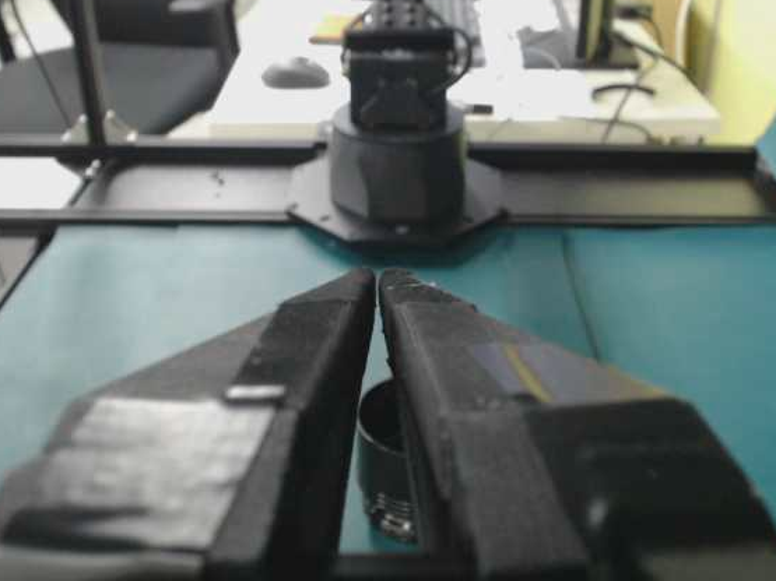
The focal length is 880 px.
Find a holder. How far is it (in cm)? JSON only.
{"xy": [382, 447], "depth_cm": 43.9}
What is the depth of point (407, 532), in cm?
47.8
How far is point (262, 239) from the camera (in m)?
0.814
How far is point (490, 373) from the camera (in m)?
0.077
